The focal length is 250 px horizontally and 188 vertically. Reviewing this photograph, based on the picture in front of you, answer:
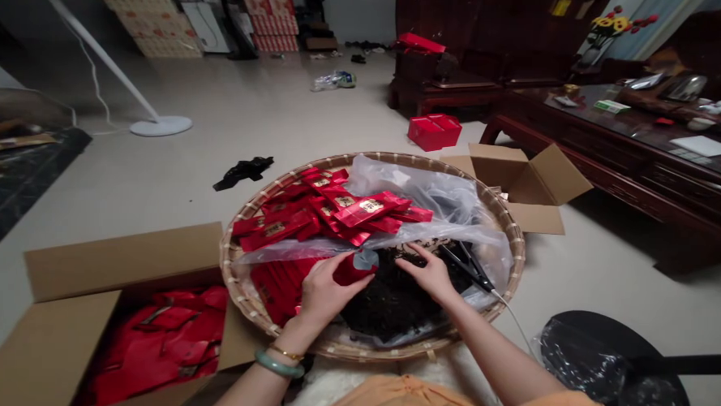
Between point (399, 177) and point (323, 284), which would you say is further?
point (399, 177)

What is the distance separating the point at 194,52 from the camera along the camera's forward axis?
11.916ft

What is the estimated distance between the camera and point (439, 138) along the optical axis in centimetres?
158.3

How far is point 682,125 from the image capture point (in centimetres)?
97.6

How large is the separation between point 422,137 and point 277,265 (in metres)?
1.41

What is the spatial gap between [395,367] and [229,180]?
1.36 meters

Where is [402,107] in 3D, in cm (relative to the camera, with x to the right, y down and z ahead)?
(36.9, -109.7, 208.5)

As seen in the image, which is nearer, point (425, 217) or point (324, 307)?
point (324, 307)

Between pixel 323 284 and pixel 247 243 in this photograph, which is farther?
pixel 247 243

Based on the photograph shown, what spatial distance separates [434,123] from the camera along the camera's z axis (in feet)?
5.33

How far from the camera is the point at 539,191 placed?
3.193 ft

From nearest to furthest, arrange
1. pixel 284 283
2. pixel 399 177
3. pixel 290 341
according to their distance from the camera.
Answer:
1. pixel 290 341
2. pixel 284 283
3. pixel 399 177

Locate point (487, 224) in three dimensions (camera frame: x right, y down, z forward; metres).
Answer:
(0.331, 0.072, 0.613)

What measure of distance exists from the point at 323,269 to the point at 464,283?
31.4 cm

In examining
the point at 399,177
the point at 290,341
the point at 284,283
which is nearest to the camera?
the point at 290,341

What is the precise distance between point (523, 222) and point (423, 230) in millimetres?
523

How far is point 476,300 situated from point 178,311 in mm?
756

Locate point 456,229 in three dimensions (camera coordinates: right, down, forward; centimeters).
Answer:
(20.0, 7.1, 50.1)

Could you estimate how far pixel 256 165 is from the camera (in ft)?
4.99

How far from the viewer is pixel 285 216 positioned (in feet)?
2.01

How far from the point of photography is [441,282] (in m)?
0.42

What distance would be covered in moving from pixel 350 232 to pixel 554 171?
35.81 inches

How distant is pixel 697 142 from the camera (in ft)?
2.68
